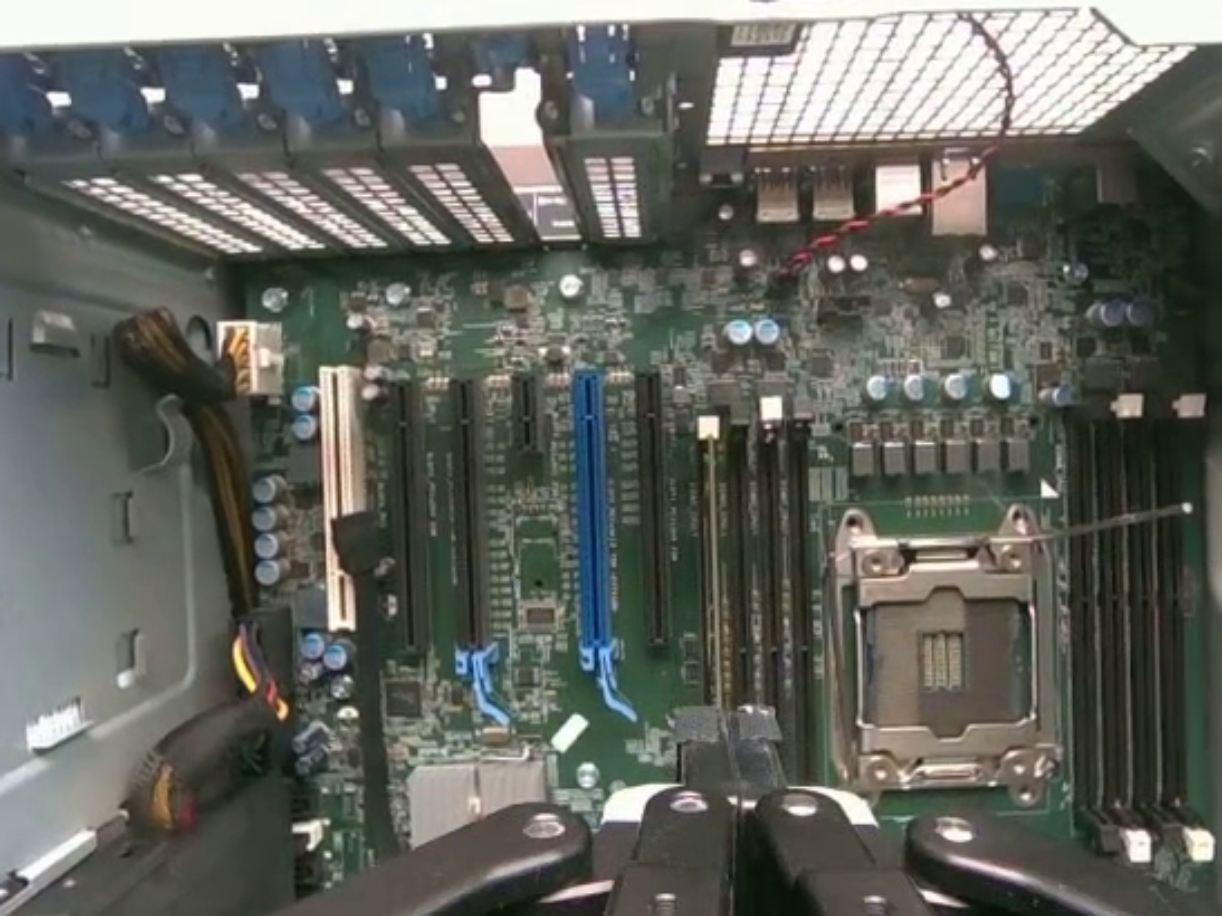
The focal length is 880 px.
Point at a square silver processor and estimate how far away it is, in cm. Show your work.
Location: (946, 702)
Edge pixels: (941, 540), (944, 788)
Span in pixels = √((944 - 941)² + (788 - 540)²) = 248 px
Real span ≈ 8.3 cm
Depth = focal length · real span / span in pixels = 880 · 8.3 / 248 = 29.5 cm
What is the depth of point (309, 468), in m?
0.293
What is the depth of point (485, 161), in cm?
20.6
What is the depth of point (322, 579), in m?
0.298
